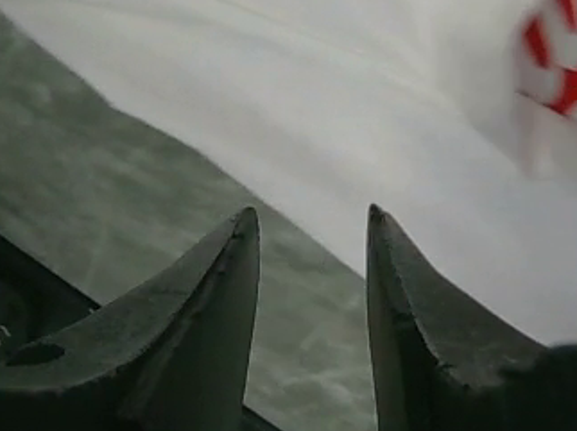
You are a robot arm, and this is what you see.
1. closest to cam between point (241, 226) and point (106, 313)?
point (106, 313)
2. Depth comparison between point (108, 33) and point (547, 88): which is farther?
point (108, 33)
3. What is the distance between the camera and point (479, 135)? Answer in m.
0.206 meters
